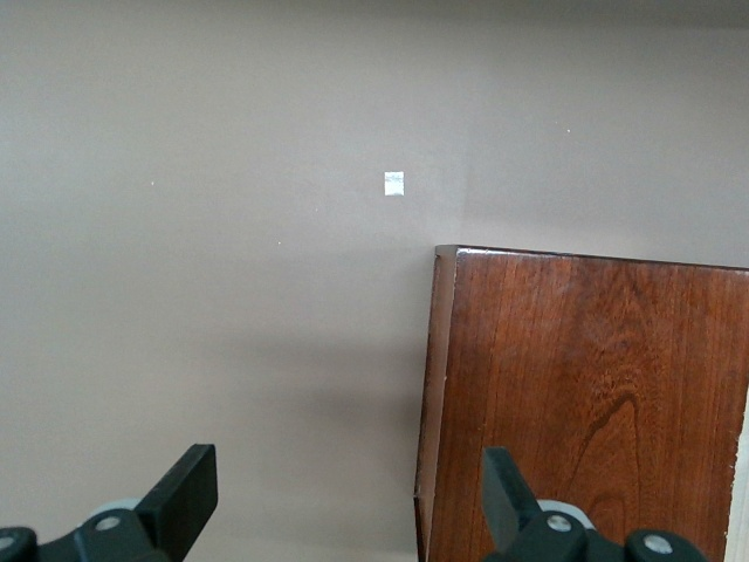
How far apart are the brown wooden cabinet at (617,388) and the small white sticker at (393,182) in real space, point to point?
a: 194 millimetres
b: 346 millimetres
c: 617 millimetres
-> b
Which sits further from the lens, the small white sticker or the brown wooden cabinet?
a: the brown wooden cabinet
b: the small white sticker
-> b
